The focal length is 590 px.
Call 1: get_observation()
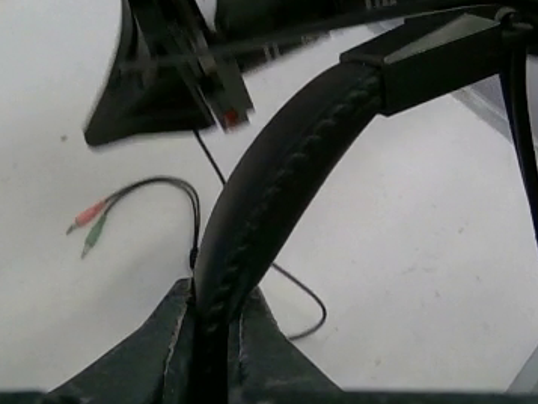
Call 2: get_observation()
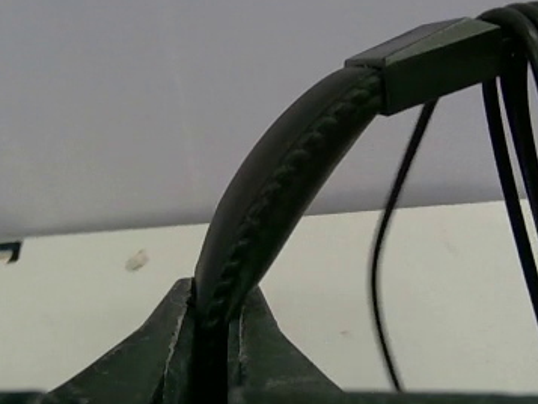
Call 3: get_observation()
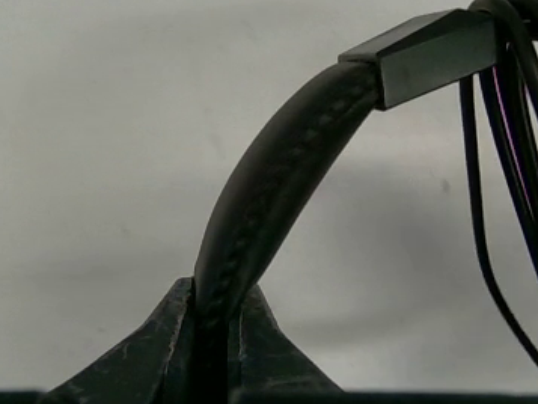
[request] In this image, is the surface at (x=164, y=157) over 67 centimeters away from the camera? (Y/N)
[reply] N
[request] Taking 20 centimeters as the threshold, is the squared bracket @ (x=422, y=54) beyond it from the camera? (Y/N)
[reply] N
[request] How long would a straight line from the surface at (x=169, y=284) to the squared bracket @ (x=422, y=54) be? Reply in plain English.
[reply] Going straight from the surface at (x=169, y=284) to the squared bracket @ (x=422, y=54) covers 22.2 centimeters.
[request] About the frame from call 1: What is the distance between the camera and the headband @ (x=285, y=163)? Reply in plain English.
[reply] The camera sees the headband @ (x=285, y=163) at a depth of 11.0 centimeters.
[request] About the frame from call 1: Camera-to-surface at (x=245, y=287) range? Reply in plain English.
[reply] From the lens, the surface at (x=245, y=287) is about 11.2 centimeters away.
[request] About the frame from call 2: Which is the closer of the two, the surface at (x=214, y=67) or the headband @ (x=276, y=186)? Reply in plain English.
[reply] Looking at the surface at (x=214, y=67) and the headband @ (x=276, y=186), what sits nearer the lens is the headband @ (x=276, y=186).
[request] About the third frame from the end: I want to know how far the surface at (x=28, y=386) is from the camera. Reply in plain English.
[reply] The distance between the lens and the surface at (x=28, y=386) is 47.4 centimeters.
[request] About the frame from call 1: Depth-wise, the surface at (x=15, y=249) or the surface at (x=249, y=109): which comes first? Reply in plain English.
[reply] For the surface at (x=15, y=249) versus the surface at (x=249, y=109), closer to the camera is the surface at (x=249, y=109).
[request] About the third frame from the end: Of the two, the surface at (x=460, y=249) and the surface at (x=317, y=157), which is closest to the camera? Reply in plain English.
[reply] Of the surface at (x=317, y=157) and the surface at (x=460, y=249), the one nearer the lens is the surface at (x=317, y=157).
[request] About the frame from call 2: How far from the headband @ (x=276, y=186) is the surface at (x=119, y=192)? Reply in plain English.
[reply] The Euclidean distance from the surface at (x=119, y=192) to the headband @ (x=276, y=186) measures 63.4 centimeters.
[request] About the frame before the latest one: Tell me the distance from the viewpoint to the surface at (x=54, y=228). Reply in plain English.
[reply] As far as I can tell, the surface at (x=54, y=228) is 75.2 centimeters from the camera.
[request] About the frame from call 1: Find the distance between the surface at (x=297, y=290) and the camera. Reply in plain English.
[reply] The depth of the surface at (x=297, y=290) is 56.7 centimeters.
